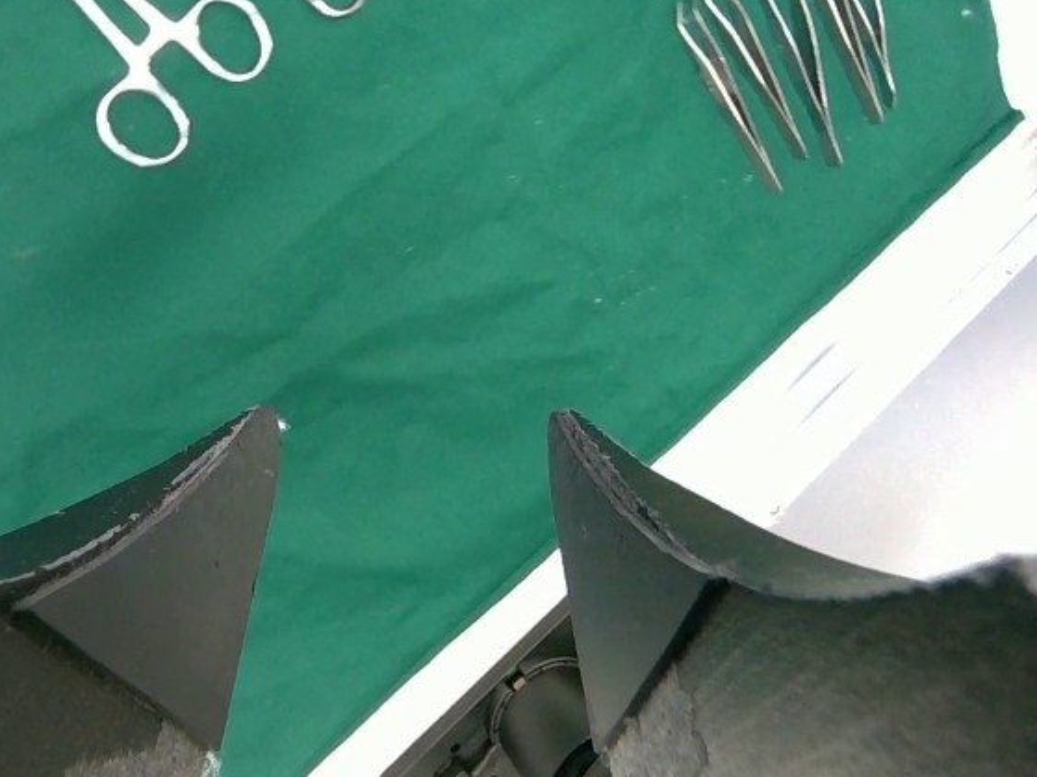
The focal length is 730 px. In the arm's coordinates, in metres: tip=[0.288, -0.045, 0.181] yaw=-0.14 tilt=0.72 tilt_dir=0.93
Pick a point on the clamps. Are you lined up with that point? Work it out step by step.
Clamps: pixel (147, 45)
Spot straight below the gripper: (274, 281)
Offset right in the picture: about -0.041 m
Offset up in the picture: about 0.088 m
Picture right, in the arm's axes = (cos(yaw), sin(yaw)) = (cos(-0.14), sin(-0.14)) = (0.990, -0.140)
Picture up, in the arm's axes = (-sin(yaw), cos(yaw)) = (0.140, 0.990)
Move = offset right * picture right + offset up * picture up = -0.041 * (0.990, -0.140) + 0.088 * (0.140, 0.990) = (-0.028, 0.093) m
Goal = tip + move = (0.288, -0.045) + (-0.028, 0.093) = (0.260, 0.048) m
Distance to move = sqrt((-0.028)^2 + 0.093^2) = 0.097 m
Lined up (within 0.02 m)? 0.097 >= 0.02, so no
